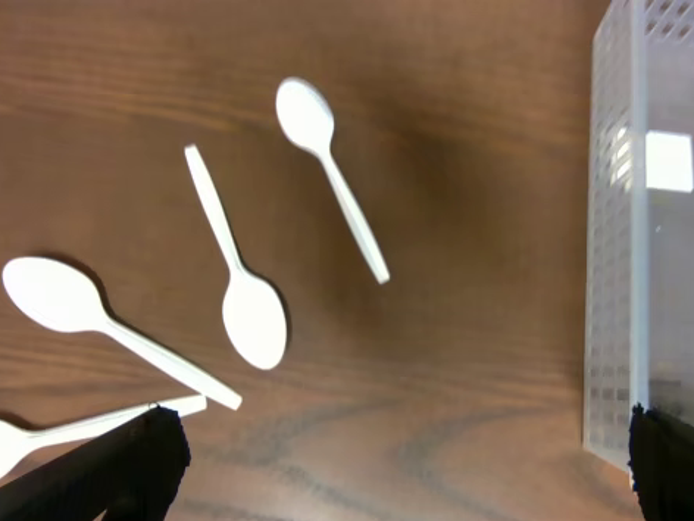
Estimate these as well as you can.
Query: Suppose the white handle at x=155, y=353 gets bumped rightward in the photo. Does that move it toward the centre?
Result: Yes
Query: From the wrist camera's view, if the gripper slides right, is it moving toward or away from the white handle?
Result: Away from
